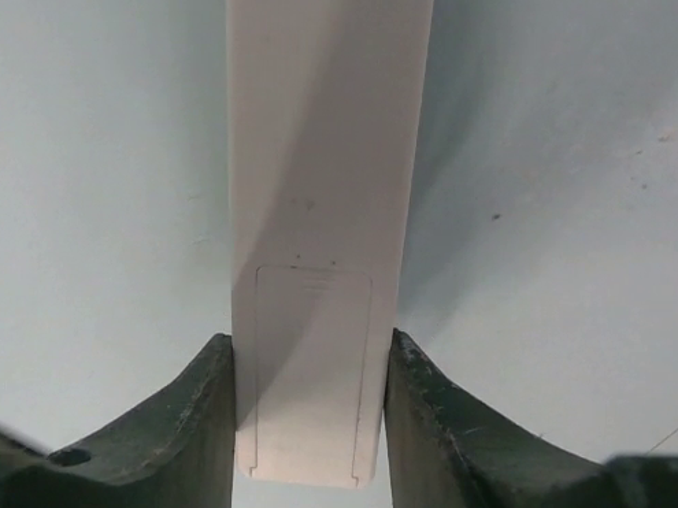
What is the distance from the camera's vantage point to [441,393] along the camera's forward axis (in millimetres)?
101

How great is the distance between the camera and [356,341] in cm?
12.3

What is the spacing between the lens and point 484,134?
13.7cm

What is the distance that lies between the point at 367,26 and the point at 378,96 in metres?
0.01

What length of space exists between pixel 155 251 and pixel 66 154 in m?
0.04

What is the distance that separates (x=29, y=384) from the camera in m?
0.20

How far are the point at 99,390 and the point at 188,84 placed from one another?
0.11 meters

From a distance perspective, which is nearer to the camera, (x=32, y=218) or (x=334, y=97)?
(x=334, y=97)

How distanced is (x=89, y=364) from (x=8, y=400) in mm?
41

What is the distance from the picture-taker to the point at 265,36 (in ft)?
0.33

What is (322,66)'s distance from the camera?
0.10 m

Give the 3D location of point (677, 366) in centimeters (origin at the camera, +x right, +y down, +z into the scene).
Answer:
(8.7, 2.9, 15.3)

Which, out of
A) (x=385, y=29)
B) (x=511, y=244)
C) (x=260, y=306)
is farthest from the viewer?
(x=511, y=244)

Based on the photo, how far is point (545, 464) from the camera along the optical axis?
0.225 ft

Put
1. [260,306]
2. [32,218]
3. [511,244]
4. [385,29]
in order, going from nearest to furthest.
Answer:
[385,29] → [260,306] → [511,244] → [32,218]

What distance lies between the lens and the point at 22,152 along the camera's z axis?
0.16 meters

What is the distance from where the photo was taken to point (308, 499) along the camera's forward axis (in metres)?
0.20

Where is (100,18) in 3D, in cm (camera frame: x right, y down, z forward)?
(-5.7, -5.6, 14.0)

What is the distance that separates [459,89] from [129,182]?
0.09 meters

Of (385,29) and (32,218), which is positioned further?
(32,218)

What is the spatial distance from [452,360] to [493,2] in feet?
0.30

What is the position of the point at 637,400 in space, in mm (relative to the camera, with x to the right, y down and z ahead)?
(80, 40, 159)

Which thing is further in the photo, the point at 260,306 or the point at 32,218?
the point at 32,218
